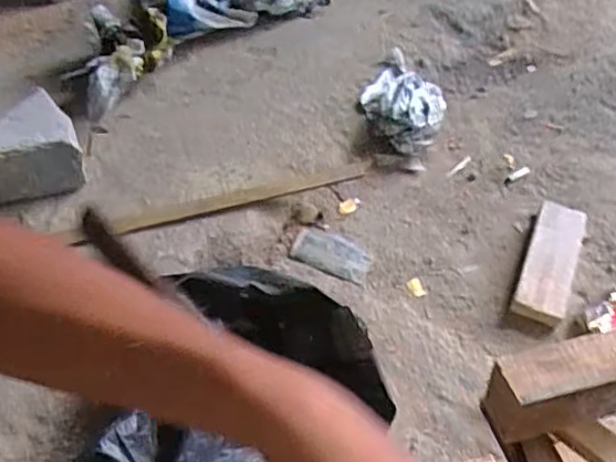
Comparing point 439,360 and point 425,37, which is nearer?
point 439,360

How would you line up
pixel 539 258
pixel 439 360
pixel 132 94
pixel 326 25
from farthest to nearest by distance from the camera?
pixel 326 25, pixel 132 94, pixel 539 258, pixel 439 360

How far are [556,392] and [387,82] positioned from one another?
559mm

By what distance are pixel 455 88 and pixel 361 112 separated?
0.576 feet

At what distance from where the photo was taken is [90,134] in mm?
773

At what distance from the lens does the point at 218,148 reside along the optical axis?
2.491 feet

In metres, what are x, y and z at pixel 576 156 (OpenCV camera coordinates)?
(0.339, -0.094, 0.808)

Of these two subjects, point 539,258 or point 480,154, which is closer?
point 539,258

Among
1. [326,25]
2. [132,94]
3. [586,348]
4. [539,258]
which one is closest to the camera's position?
[586,348]

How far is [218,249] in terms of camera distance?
68.2cm

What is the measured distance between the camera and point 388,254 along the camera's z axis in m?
0.713

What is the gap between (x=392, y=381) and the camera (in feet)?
1.988

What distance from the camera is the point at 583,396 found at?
0.374m

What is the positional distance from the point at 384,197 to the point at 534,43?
406 millimetres

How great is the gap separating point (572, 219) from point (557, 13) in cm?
46.2

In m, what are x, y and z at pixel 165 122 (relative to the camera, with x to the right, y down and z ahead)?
(-0.181, -0.138, 0.792)

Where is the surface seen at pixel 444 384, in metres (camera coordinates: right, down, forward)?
(0.129, 0.146, 0.605)

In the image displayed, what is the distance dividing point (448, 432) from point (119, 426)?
291mm

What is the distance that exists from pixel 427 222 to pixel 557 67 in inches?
14.69

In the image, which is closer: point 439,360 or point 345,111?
point 439,360

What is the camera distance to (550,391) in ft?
1.197

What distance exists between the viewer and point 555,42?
3.203 ft

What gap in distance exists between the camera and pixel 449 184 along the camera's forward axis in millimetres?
784
